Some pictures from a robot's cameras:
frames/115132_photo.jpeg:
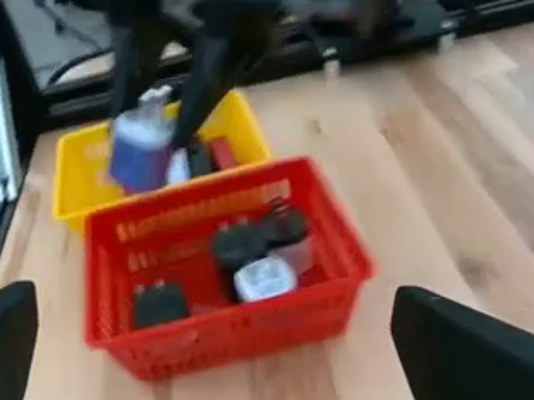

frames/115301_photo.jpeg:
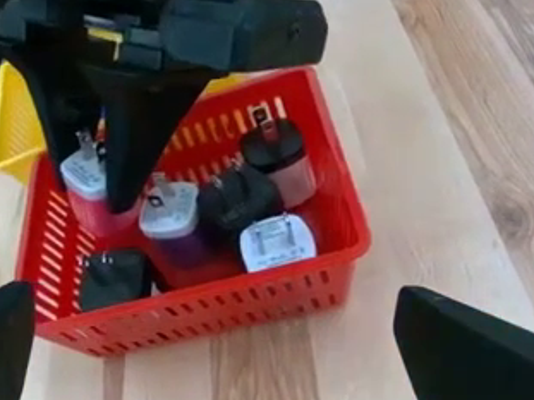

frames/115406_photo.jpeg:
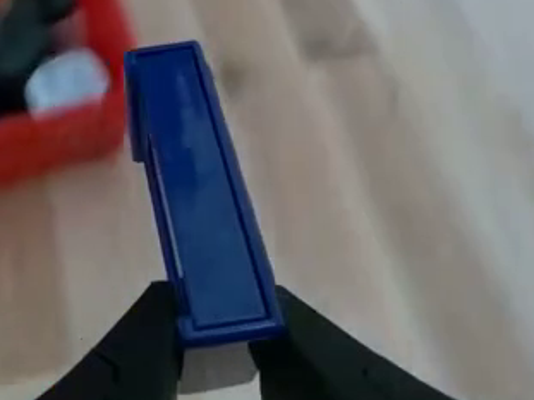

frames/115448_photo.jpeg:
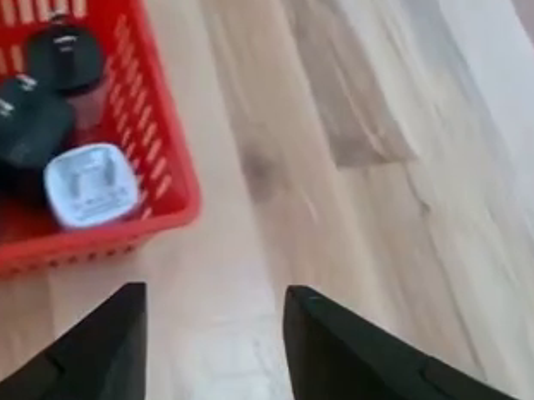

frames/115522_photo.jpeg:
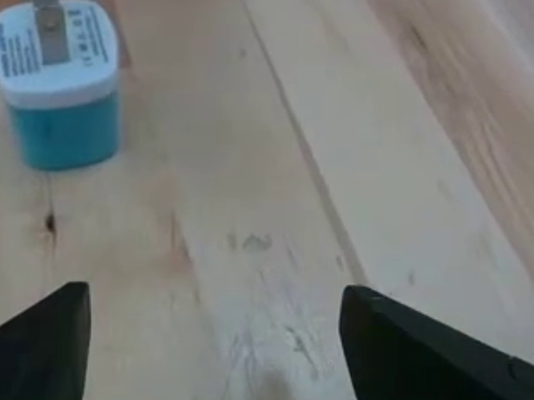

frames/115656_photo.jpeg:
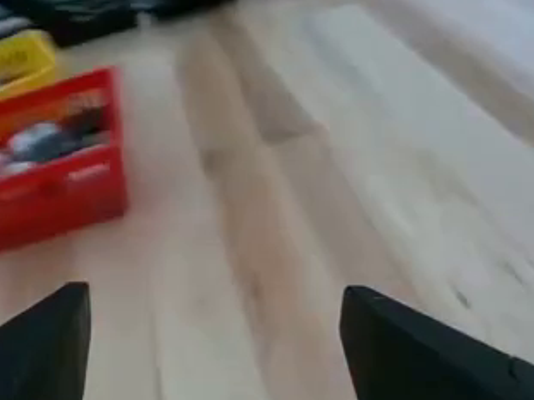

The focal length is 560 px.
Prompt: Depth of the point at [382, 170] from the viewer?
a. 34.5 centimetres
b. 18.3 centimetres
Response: a

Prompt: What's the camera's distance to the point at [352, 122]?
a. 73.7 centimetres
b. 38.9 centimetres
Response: b

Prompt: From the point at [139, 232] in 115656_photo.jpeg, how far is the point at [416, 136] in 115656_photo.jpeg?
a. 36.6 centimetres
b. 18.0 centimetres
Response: b

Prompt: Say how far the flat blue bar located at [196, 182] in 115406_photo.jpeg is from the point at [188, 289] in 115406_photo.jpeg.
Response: 1.9 centimetres

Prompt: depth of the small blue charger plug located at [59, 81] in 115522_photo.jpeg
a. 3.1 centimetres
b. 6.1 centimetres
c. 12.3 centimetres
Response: c

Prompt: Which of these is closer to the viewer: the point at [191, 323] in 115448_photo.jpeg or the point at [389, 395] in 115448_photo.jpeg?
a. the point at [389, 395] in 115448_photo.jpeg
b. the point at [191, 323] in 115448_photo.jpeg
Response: a

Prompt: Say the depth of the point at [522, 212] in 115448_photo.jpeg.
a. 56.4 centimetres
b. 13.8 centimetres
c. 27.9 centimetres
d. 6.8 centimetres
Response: c

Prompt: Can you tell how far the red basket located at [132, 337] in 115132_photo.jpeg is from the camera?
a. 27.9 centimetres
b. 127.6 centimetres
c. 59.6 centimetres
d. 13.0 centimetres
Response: a

